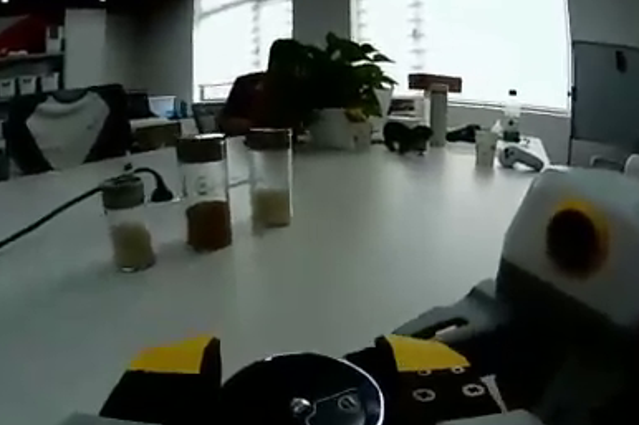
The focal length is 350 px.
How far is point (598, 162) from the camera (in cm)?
145.9
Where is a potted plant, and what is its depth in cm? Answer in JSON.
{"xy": [325, 88], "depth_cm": 103.8}
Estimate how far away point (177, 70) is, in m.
4.393
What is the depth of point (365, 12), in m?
2.622
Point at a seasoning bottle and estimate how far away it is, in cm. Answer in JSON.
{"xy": [202, 154], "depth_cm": 34.8}
